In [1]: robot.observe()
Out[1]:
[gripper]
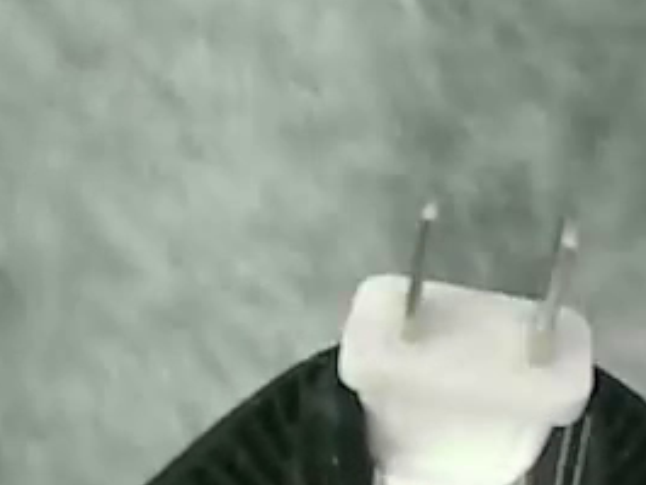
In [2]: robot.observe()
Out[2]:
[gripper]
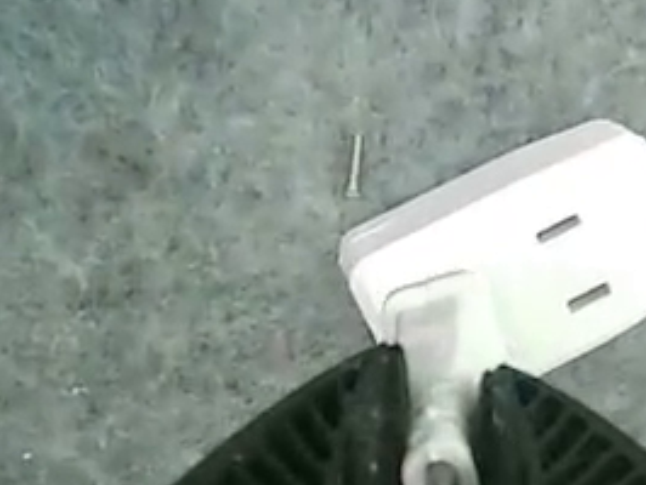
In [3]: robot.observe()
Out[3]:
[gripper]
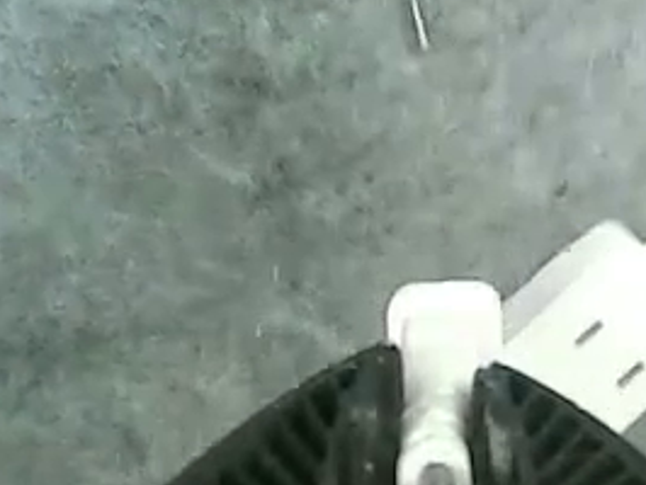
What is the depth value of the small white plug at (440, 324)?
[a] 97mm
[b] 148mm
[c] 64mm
[b] 148mm
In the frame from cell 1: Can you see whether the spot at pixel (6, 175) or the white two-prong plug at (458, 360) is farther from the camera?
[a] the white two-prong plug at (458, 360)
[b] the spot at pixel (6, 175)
[b] the spot at pixel (6, 175)
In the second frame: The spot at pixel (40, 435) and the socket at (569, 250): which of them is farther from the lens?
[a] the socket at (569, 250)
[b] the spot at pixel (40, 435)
[b] the spot at pixel (40, 435)
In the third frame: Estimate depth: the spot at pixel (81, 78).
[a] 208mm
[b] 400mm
[a] 208mm
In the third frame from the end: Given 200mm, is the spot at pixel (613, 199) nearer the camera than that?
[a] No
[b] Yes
[b] Yes
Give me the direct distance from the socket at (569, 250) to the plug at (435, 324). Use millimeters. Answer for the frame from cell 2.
23mm
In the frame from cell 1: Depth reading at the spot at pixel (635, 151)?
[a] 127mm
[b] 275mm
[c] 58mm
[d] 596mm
[a] 127mm
